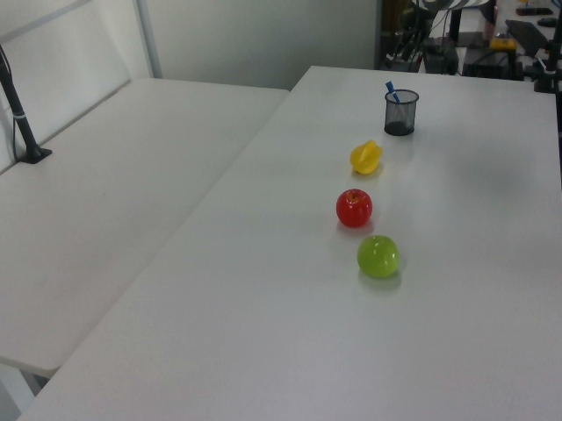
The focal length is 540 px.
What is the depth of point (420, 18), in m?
1.257
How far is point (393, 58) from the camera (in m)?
1.346
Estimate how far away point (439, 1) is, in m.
1.084
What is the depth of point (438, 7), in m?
1.098
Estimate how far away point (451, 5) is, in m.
1.100
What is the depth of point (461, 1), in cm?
109.8
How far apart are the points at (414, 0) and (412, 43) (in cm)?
15.9
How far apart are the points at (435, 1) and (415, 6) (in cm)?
18.5
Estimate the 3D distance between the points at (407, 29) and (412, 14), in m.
0.038
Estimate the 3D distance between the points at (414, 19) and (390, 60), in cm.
11.9
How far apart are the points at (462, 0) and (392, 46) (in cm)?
22.9
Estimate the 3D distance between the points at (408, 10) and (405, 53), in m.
0.155
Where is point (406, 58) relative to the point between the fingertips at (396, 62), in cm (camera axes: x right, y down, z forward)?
2.8, -1.5, 1.3
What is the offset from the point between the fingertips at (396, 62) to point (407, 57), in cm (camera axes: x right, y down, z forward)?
3.0, -1.6, 1.0
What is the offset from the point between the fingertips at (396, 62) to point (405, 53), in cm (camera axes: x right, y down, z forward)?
2.5, -2.6, 0.9
